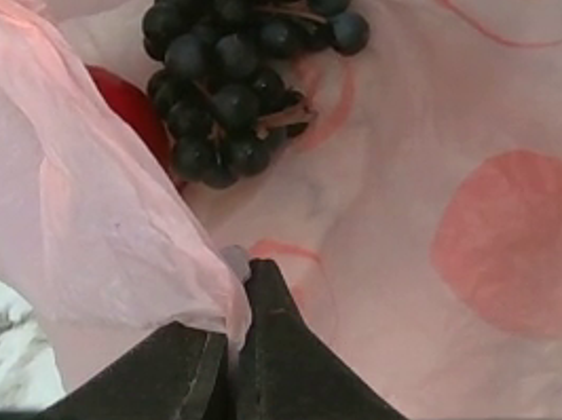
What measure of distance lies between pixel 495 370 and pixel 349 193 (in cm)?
9.0

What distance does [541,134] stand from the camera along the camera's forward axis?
1.052 ft

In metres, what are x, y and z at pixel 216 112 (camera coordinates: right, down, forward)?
(-0.025, -0.039, 0.327)

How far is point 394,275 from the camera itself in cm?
33.2

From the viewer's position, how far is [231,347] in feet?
0.34

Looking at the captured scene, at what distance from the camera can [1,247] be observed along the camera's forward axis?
0.538ft

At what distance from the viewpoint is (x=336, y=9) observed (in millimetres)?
338

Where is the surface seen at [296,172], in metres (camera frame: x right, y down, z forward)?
(0.007, -0.016, 0.348)

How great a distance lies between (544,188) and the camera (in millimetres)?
317

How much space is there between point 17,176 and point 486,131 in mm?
216

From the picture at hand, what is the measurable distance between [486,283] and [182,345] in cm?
23.6

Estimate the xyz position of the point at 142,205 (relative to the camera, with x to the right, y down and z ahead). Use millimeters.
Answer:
(-22, -1, 131)

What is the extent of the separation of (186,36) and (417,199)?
11.4cm

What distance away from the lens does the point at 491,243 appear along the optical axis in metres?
0.32

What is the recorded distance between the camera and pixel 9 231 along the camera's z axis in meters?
0.16

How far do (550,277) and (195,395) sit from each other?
0.827ft

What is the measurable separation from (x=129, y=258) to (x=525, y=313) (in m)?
0.21

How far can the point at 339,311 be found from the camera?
1.104 feet
